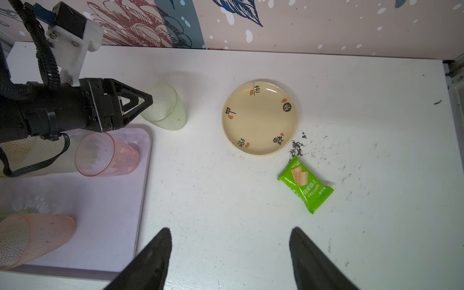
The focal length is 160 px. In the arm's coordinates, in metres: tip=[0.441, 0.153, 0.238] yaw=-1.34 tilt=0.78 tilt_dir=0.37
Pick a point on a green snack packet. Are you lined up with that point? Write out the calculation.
Green snack packet: pixel (297, 177)
Where the gripper would land if lowered vertically: (246, 209)
Offset right in the picture ≈ 0.093 m
Offset up in the picture ≈ 0.050 m
Picture right, in the arm's axes = (cos(yaw), sin(yaw)) = (cos(-1.34), sin(-1.34)) = (0.229, -0.973)
Picture up, in the arm's axes = (-sin(yaw), cos(yaw)) = (0.973, 0.229)
Move = offset right * picture right + offset up * picture up = 0.093 * (0.229, -0.973) + 0.050 * (0.973, 0.229) = (0.070, -0.079) m
New position = tip + move = (0.441, 0.153) + (0.070, -0.079) = (0.511, 0.074) m
Distance to move = sqrt(0.070^2 + (-0.079)^2) = 0.106 m
Lined up (within 0.02 m)? 0.106 >= 0.02, so no
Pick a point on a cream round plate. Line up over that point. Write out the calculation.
Cream round plate: pixel (260, 117)
Where the gripper would land if lowered vertically: (246, 209)
Offset right in the picture ≈ 0.035 m
Offset up in the picture ≈ 0.170 m
Picture right, in the arm's axes = (cos(yaw), sin(yaw)) = (cos(-1.34), sin(-1.34)) = (0.229, -0.973)
Picture up, in the arm's axes = (-sin(yaw), cos(yaw)) = (0.973, 0.229)
Move = offset right * picture right + offset up * picture up = 0.035 * (0.229, -0.973) + 0.170 * (0.973, 0.229) = (0.173, 0.005) m
New position = tip + move = (0.441, 0.153) + (0.173, 0.005) = (0.614, 0.158) m
Distance to move = sqrt(0.173^2 + 0.005^2) = 0.173 m
Lined up before moving (within 0.02 m)? 0.173 >= 0.02, so no
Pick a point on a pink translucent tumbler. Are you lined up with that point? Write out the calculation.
Pink translucent tumbler: pixel (119, 157)
Where the gripper would land if lowered vertically: (246, 209)
Offset right in the picture ≈ -0.215 m
Offset up in the picture ≈ 0.082 m
Picture right, in the arm's axes = (cos(yaw), sin(yaw)) = (cos(-1.34), sin(-1.34)) = (0.229, -0.973)
Picture up, in the arm's axes = (-sin(yaw), cos(yaw)) = (0.973, 0.229)
Move = offset right * picture right + offset up * picture up = -0.215 * (0.229, -0.973) + 0.082 * (0.973, 0.229) = (0.031, 0.228) m
New position = tip + move = (0.441, 0.153) + (0.031, 0.228) = (0.472, 0.381) m
Distance to move = sqrt(0.031^2 + 0.228^2) = 0.230 m
Lined up (within 0.02 m)? 0.230 >= 0.02, so no
